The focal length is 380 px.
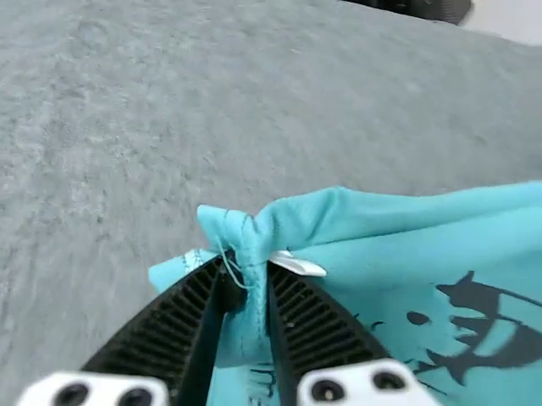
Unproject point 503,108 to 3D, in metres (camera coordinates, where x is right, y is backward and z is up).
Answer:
(0.263, -0.422, 0.098)

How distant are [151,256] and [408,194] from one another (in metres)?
0.230

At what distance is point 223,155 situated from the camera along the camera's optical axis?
1.098ft

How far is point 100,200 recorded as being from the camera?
297 millimetres

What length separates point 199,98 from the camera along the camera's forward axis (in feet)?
1.164

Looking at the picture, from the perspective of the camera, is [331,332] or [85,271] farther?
[85,271]

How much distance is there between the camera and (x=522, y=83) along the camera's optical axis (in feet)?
1.460

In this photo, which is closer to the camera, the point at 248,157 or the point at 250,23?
the point at 248,157

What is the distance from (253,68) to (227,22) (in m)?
0.062

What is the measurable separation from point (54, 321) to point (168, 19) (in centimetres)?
29.5

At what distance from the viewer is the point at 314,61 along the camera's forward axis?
0.400m

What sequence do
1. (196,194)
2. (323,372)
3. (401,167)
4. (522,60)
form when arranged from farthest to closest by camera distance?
(522,60)
(401,167)
(196,194)
(323,372)

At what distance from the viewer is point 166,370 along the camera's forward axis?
0.081 m

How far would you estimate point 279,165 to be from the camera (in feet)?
1.117

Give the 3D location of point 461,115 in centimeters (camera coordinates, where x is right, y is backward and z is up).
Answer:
(20.9, -40.5, 8.7)

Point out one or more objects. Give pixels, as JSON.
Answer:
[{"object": "shirt", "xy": [356, 229]}]

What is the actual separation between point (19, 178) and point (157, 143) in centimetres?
10.5

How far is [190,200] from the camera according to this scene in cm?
31.1
